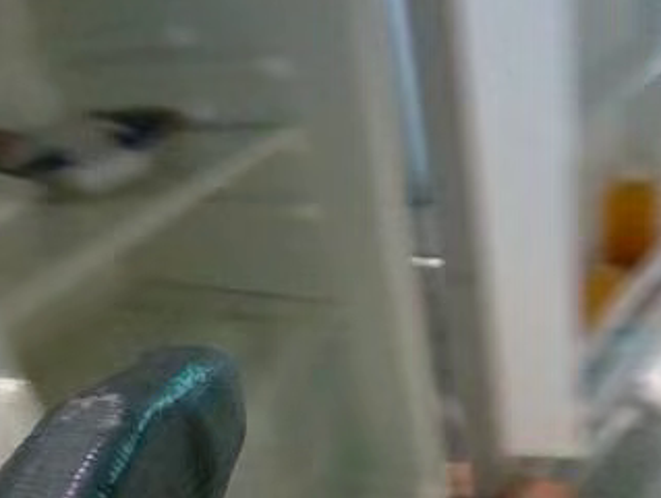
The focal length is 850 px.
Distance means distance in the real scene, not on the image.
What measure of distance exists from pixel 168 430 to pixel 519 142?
62.7cm

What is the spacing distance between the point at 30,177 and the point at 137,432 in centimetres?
55.9

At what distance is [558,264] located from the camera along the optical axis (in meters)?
0.711

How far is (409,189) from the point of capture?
713mm

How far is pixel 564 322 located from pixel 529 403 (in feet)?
0.344

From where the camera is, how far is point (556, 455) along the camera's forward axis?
2.668 feet

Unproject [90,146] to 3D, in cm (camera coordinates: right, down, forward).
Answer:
(-16.7, -7.0, 63.4)

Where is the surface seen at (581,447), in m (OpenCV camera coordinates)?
(0.247, 0.196, 0.801)

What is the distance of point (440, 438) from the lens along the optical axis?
82.5 centimetres

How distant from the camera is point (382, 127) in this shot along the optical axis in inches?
26.99

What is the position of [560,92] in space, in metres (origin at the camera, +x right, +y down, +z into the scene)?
(0.176, -0.120, 0.644)

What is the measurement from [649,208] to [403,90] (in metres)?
0.434

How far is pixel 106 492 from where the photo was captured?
0.067 metres

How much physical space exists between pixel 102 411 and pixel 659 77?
94.6 cm

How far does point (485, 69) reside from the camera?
0.659 metres

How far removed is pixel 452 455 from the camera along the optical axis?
2.740 feet

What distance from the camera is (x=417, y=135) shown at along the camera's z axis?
2.262ft

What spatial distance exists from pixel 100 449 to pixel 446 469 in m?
0.810
